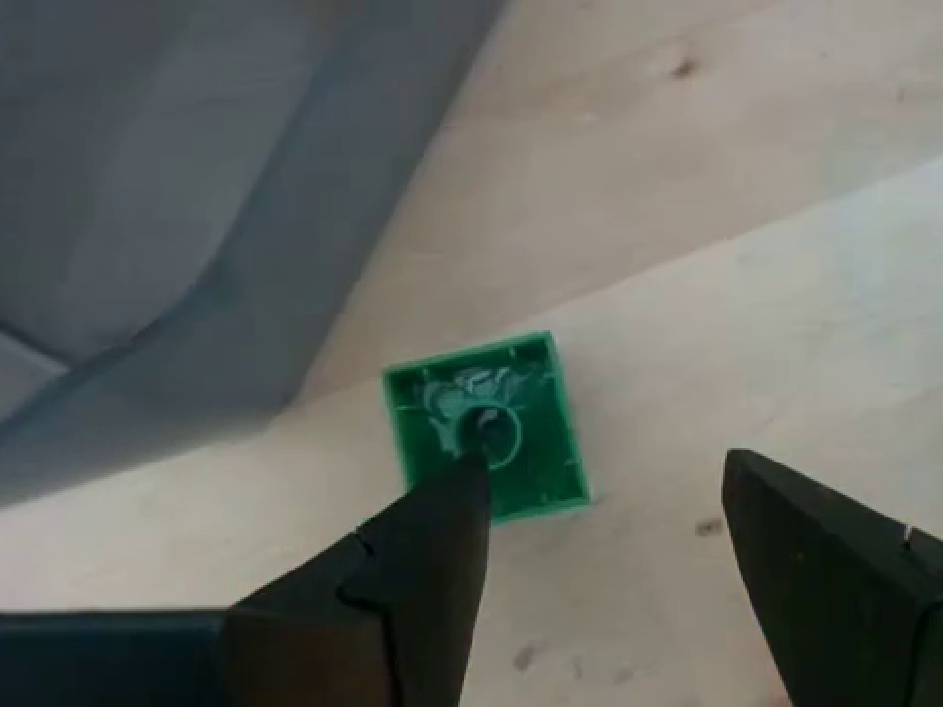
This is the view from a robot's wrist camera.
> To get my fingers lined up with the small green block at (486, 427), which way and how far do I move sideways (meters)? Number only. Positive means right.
-0.020
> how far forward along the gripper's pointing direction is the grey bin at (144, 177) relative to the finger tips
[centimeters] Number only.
4.3
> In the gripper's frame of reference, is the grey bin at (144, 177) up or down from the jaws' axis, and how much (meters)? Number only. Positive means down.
-0.046
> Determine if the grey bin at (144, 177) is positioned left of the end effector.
Yes.
